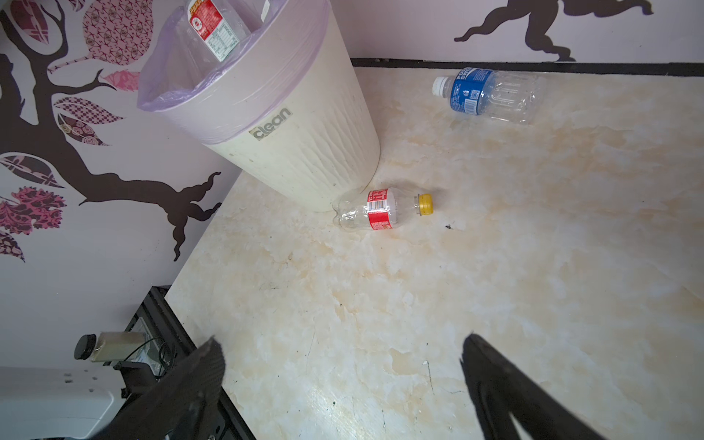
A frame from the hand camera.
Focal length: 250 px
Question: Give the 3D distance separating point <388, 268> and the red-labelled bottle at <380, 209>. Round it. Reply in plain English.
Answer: Close to 9 cm.

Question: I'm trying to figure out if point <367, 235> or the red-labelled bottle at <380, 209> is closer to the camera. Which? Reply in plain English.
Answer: Pretty sure it's the red-labelled bottle at <380, 209>.

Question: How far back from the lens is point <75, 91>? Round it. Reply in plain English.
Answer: It's roughly 45 cm from the lens.

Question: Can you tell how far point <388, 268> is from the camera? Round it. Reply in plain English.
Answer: About 40 cm.

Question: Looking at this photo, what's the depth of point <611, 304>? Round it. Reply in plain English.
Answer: 27 cm or so.

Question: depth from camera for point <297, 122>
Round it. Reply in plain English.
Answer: Around 29 cm.

